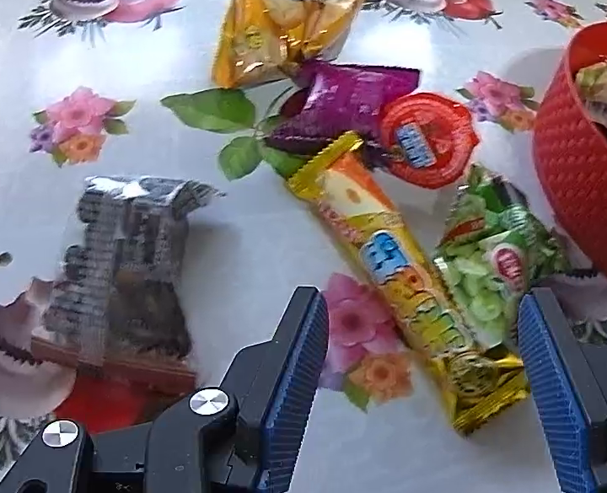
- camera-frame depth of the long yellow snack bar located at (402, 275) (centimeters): 19
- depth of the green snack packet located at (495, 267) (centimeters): 18
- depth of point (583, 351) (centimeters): 9
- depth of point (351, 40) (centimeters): 31
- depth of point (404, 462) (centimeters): 17
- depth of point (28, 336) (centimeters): 19
